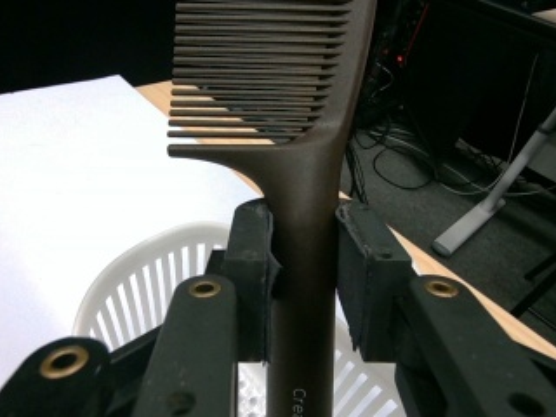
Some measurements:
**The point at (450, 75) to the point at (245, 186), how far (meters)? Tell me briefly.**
Straight line: 1.356 metres.

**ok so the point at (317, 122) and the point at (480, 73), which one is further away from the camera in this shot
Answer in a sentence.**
The point at (480, 73) is farther.

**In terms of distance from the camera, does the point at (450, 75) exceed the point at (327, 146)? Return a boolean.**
True

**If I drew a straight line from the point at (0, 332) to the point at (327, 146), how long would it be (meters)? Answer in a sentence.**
It comes to 0.231 metres.

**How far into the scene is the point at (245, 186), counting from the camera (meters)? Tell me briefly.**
Close to 0.354 metres.

